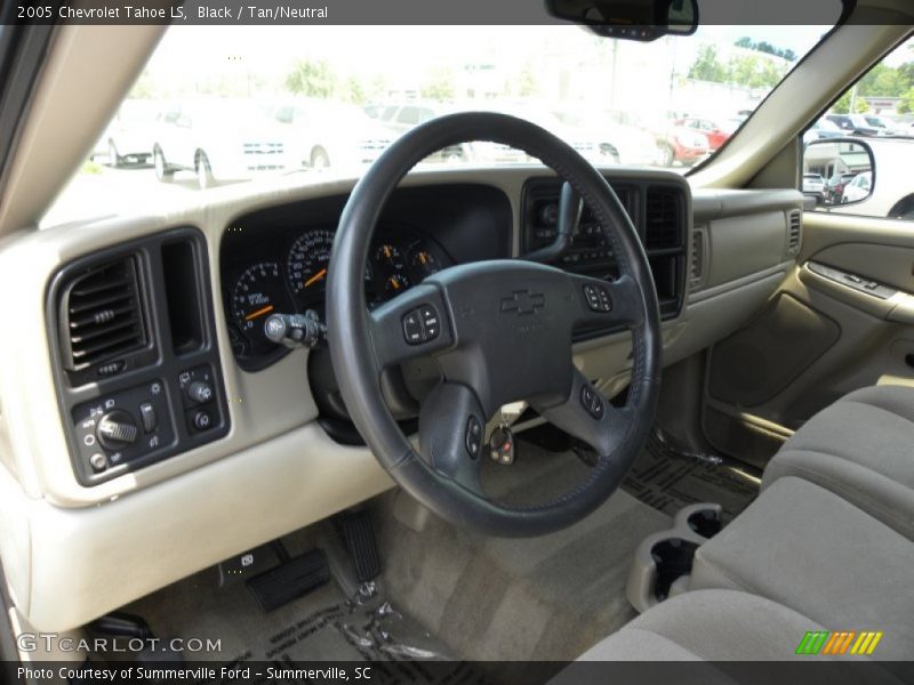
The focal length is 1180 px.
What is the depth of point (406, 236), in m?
1.421
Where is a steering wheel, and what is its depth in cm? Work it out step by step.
Position in the image: (491, 341)
Endpoints: (437, 119), (539, 533)
Apparent span = √((539 − 437)² + (533 − 119)²) = 426 px
Physical span ≈ 41.3 cm
Depth = focal length × physical span / apparent span = 1180 × 41.3 / 426 = 114.4 cm
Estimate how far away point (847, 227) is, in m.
2.027
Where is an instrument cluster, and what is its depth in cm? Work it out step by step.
Position in the image: (310, 281)
Endpoints: (227, 308), (438, 244)
Apparent span = √((438 − 227)² + (308 − 244)²) = 220 px
Physical span ≈ 24.4 cm
Depth = focal length × physical span / apparent span = 1180 × 24.4 / 220 = 130.9 cm
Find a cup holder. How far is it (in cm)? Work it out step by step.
Position in the image: (671, 556)
Endpoints: (632, 605), (712, 504)
Apparent span = √((712 − 632)² + (605 − 504)²) = 129 px
Physical span ≈ 16.7 cm
Depth = focal length × physical span / apparent span = 1180 × 16.7 / 129 = 152.8 cm
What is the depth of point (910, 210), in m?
1.967
